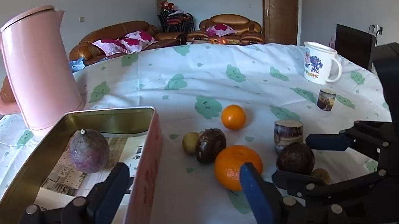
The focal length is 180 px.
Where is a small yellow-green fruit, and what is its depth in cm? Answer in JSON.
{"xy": [190, 142], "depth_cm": 20.2}
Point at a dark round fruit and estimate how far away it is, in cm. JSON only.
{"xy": [296, 159], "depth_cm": 14.9}
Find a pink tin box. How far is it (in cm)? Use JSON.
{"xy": [145, 181], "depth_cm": 14.5}
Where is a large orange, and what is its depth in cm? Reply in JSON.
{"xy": [233, 165], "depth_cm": 14.9}
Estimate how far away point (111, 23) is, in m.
2.77
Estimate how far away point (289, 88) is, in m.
0.34
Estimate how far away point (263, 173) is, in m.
0.17
